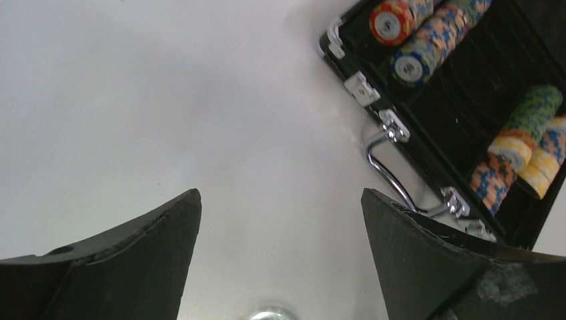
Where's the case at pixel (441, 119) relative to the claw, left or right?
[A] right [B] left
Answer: A
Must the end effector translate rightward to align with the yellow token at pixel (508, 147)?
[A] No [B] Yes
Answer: B
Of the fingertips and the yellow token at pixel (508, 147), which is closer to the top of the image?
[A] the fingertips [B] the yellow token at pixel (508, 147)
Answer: B
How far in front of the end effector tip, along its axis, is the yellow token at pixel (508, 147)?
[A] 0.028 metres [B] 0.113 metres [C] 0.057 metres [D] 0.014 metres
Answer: B
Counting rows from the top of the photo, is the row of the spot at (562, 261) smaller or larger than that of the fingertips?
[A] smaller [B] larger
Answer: B
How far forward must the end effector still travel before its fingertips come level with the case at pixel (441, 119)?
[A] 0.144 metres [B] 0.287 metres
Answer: A
